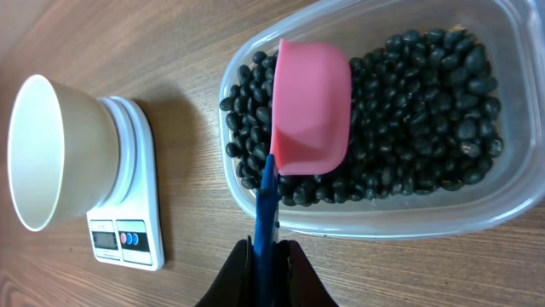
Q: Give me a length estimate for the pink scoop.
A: roughly 6.5 cm
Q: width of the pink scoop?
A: roughly 3.8 cm
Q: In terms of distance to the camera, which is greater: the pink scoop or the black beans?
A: the black beans
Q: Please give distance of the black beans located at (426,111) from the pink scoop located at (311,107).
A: roughly 7.4 cm
